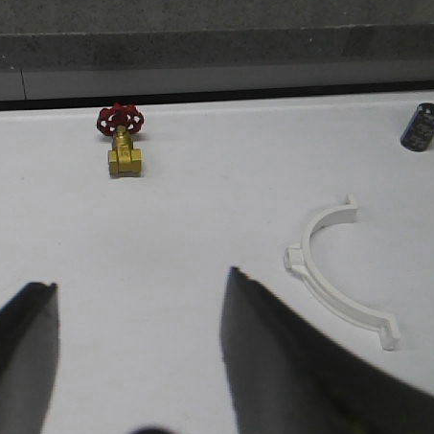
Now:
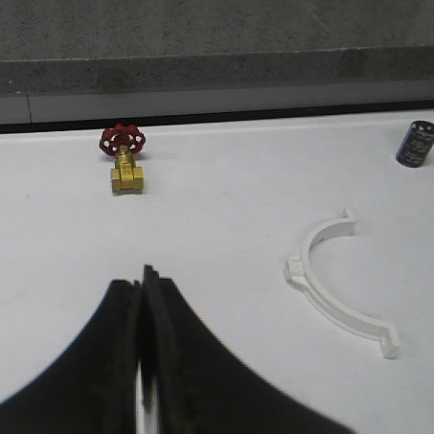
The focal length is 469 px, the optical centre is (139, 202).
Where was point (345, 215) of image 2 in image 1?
[347, 201]
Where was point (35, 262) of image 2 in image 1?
[31, 248]
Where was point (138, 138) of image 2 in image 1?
[136, 118]
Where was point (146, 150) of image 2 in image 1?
[144, 131]
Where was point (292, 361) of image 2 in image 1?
hidden
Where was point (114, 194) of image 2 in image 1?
[111, 177]
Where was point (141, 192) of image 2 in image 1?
[139, 175]
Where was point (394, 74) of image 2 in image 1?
[402, 53]
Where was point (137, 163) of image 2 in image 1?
[135, 144]
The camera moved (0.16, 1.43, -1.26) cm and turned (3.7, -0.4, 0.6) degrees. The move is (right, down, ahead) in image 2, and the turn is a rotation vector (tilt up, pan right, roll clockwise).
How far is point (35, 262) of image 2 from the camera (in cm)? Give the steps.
In image 1: (31, 248)
Lens distortion: small
Without the rotation = (31, 248) rotated by (-3.7, 0.4, -0.6) degrees = (34, 280)
Parallax in y = 280 - 262 = 18 px
Pixels from centre = 280 - 202 = 78 px
Depth = (focal length * move down - pixels from centre * move ahead) / parallax = (469 * 1.43 - 78 * (-1.26)) / 18 = (670.67 - (-98.28)) / 18 = 768.95 / 18 = 42.7 cm
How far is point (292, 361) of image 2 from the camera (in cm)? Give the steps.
In image 1: hidden, so can't triangulate
Depth by eye ~ 36.8 cm
